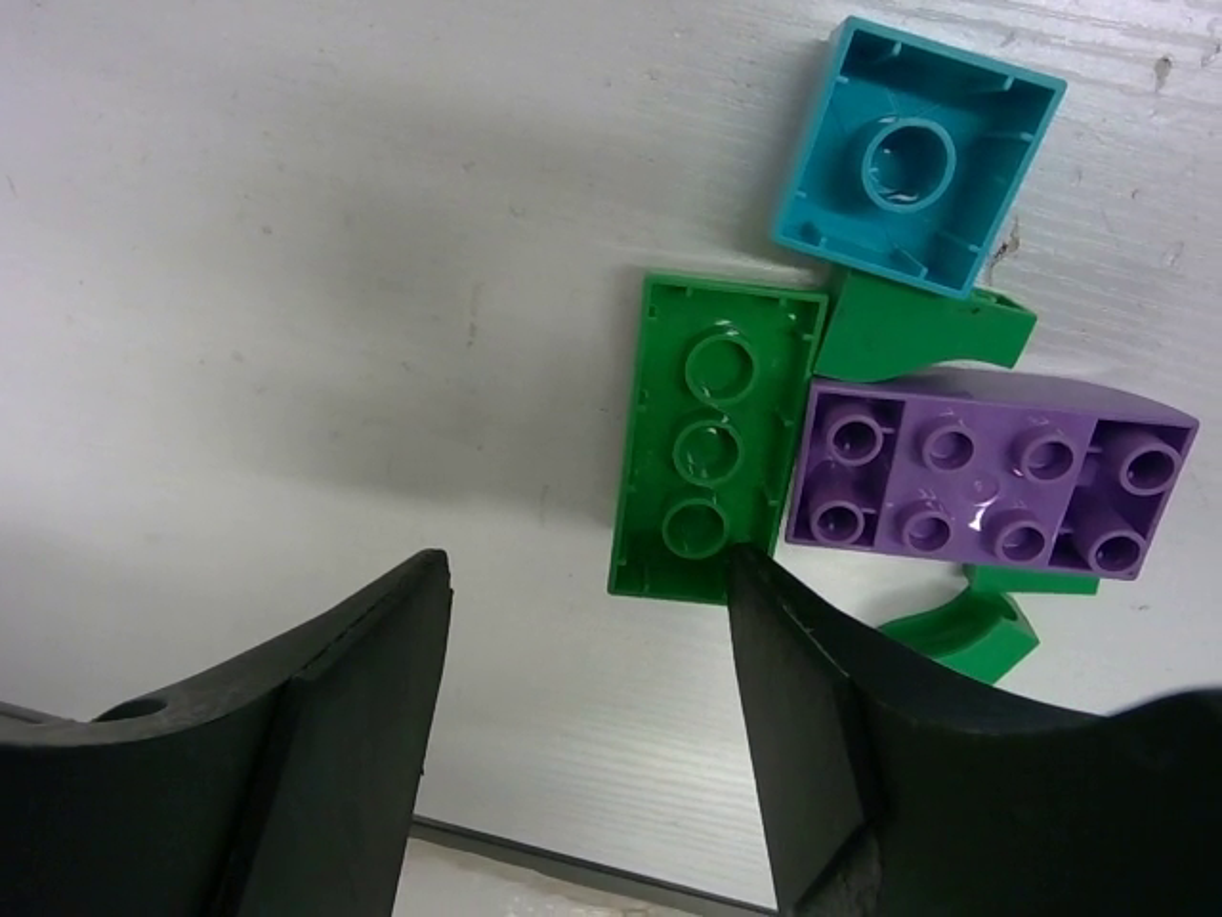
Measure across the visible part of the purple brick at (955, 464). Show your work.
Real size ≈ 6.2 cm
Edges: (802, 440), (1170, 498)
Apparent size = √((1170 − 802)² + (498 − 440)²) = 373 px
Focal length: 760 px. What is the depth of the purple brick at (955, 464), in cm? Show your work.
Depth = focal length × real size ÷ apparent size = 760 × 6.2 ÷ 373 = 12.6 cm
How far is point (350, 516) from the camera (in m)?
0.173
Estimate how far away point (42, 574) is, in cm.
19.3
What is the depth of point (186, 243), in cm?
15.0
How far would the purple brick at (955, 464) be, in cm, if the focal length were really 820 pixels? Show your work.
Depth = focal length × real size ÷ apparent size = 820 × 6.2 ÷ 373 = 13.6 cm
